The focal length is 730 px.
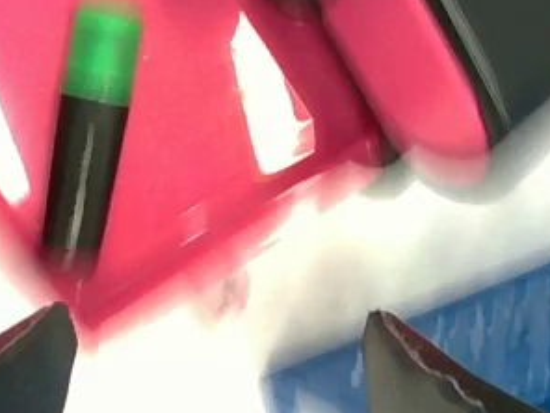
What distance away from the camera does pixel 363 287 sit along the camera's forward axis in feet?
1.379

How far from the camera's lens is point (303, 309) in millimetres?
406

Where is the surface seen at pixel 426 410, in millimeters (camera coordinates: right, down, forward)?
(21, 28, 101)

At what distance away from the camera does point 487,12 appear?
0.236m

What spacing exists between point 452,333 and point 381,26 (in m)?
0.206

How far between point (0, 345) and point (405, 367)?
66mm

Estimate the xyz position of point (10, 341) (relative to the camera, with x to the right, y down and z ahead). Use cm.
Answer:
(-4.4, 2.2, 11.8)

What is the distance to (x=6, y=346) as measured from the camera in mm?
115

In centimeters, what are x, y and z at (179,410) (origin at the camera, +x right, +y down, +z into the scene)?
(-5.0, 10.7, 37.6)

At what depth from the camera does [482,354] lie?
371 mm

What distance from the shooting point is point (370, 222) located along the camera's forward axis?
0.423 metres

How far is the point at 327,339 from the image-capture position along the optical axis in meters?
0.411

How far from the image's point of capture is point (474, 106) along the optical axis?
0.792ft

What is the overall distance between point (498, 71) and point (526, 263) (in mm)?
260

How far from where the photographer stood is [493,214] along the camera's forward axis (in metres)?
0.457

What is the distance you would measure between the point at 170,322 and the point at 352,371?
98 mm

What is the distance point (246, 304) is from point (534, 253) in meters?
0.199
